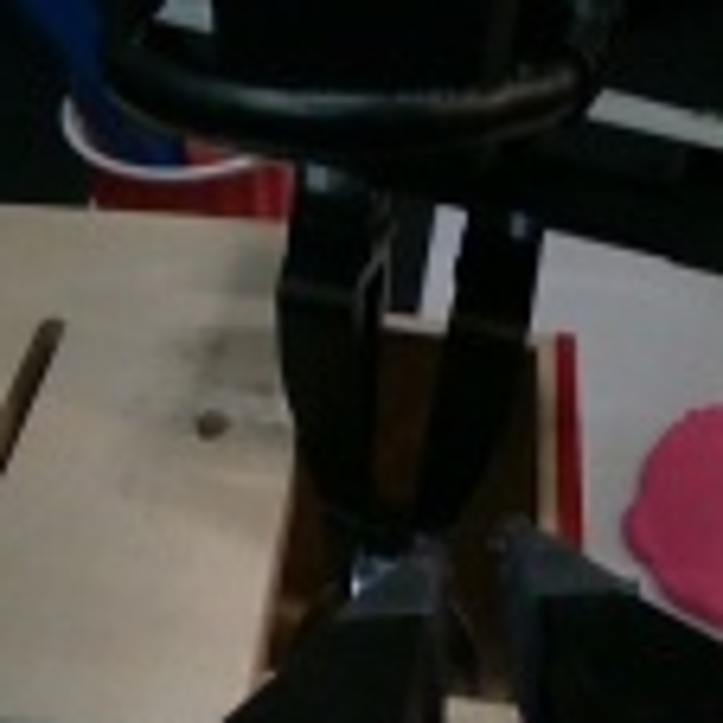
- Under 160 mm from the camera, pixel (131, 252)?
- Nope.
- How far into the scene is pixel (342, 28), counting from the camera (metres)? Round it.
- I'd say 0.15 m.
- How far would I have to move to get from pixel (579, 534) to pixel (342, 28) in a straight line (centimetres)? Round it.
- I get 12 cm.
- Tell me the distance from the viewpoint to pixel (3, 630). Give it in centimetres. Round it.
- Roughly 21 cm from the viewpoint.
